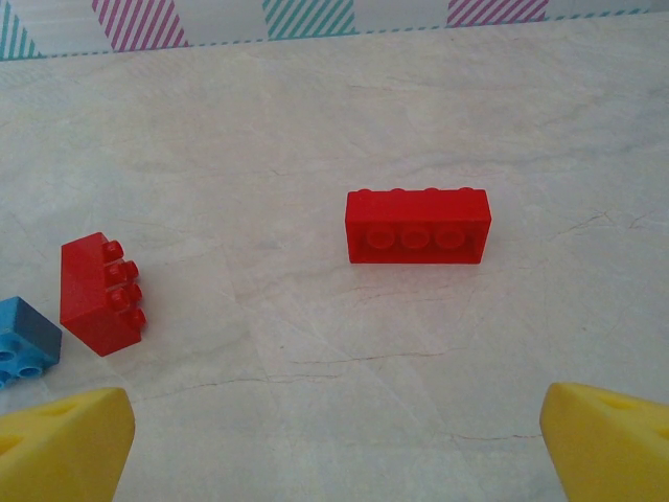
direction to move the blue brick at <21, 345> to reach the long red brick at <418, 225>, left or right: right
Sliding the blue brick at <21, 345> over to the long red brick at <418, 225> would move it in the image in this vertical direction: up.
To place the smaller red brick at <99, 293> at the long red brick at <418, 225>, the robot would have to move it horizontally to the right in the image.
